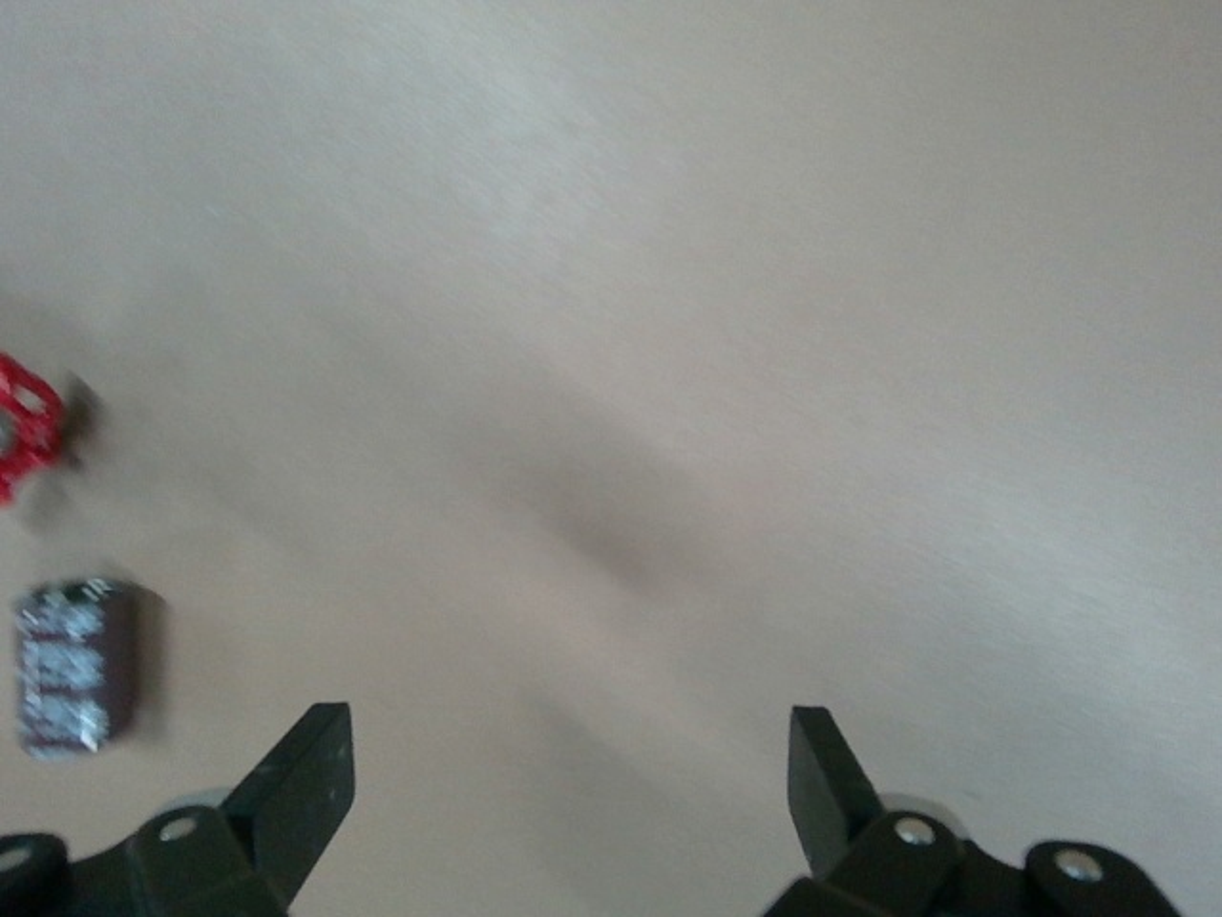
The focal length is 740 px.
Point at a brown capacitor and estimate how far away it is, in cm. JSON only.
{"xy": [79, 660], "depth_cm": 21.5}
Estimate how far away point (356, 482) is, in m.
0.225
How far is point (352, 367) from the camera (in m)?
0.221
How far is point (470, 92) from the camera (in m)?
0.207
